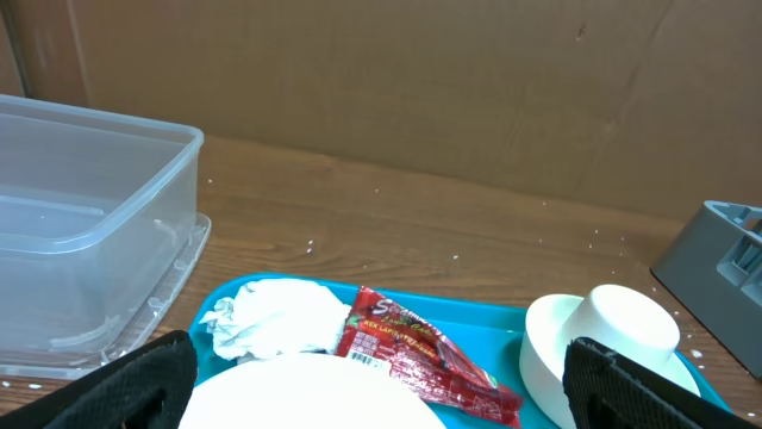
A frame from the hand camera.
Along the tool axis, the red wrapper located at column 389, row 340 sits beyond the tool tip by 14 cm.
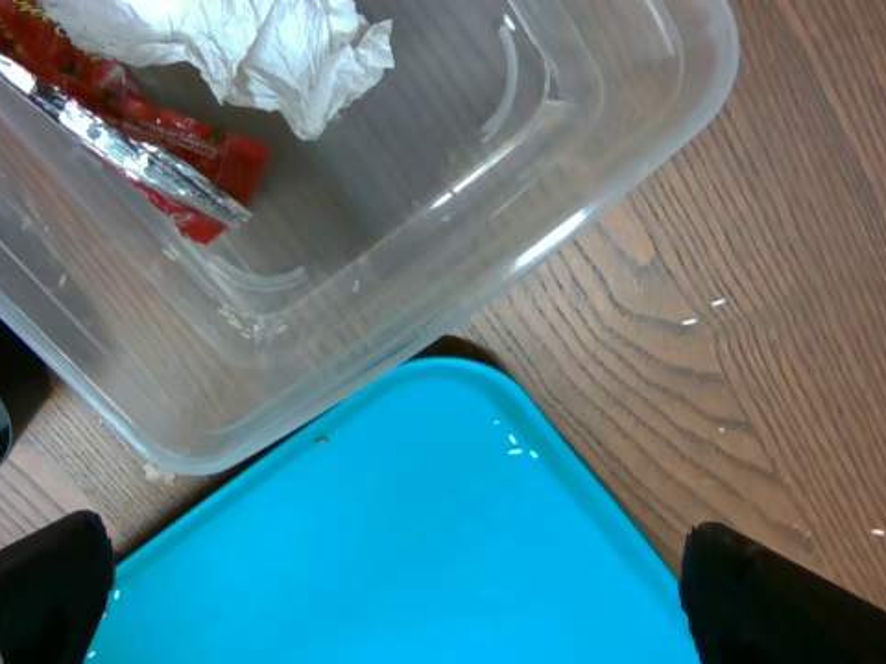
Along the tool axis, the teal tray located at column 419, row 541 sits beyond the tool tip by 15 cm.
